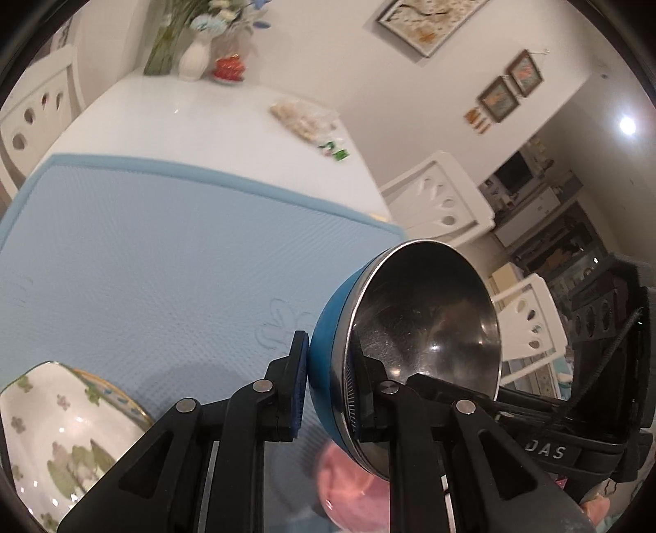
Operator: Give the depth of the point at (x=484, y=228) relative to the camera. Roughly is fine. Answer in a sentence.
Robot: Its depth is about 65 cm.
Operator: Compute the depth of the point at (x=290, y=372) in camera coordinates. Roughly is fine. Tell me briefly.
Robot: Somewhere near 8 cm.
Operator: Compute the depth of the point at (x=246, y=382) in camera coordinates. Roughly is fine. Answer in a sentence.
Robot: The camera is 23 cm from the point at (x=246, y=382).
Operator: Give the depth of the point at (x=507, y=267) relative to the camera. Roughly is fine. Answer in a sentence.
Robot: I'd estimate 274 cm.
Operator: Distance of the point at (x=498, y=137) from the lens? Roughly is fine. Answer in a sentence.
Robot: It's 105 cm away.
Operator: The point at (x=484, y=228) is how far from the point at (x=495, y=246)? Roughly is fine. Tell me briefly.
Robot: About 451 cm apart.
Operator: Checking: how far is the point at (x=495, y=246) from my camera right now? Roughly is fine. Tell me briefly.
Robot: Roughly 413 cm from the viewpoint.
